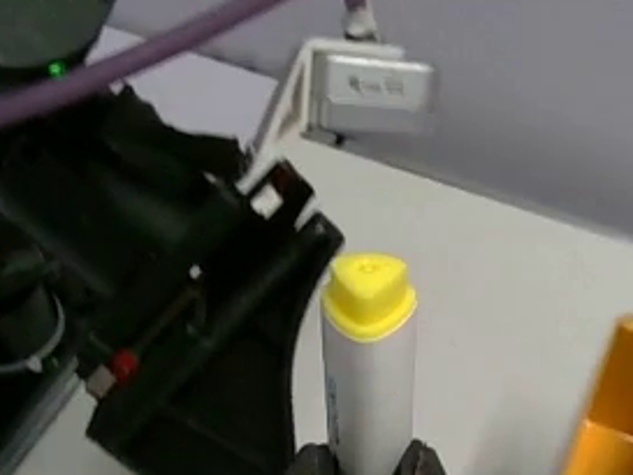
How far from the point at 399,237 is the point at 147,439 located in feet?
1.244

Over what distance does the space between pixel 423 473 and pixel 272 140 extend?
0.620ft

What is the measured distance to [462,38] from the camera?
0.653 metres

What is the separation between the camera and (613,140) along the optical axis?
25.56 inches

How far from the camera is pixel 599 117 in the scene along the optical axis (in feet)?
2.106

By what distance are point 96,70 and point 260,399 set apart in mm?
110

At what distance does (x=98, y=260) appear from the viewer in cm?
30.7

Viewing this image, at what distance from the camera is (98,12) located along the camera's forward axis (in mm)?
253

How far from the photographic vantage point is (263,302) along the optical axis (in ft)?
0.929

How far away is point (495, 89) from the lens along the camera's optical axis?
667 millimetres

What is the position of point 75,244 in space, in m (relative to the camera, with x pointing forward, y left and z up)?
(0.308, 0.078, -0.003)

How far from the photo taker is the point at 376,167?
69.8 cm

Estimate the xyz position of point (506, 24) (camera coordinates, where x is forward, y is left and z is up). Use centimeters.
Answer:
(63.1, -13.0, 14.3)

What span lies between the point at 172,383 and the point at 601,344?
37.8 centimetres

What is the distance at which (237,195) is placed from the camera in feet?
0.963

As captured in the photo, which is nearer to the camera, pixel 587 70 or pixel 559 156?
pixel 587 70

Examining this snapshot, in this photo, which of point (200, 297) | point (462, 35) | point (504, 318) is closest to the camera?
point (200, 297)

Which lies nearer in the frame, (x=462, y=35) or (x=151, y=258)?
(x=151, y=258)

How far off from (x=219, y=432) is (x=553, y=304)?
366mm

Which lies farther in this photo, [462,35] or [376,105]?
[462,35]

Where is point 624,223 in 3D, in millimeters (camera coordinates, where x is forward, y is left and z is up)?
(690, -238, 11)

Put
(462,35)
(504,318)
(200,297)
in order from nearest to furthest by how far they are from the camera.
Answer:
(200,297)
(504,318)
(462,35)

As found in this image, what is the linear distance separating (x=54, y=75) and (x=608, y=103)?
471 mm
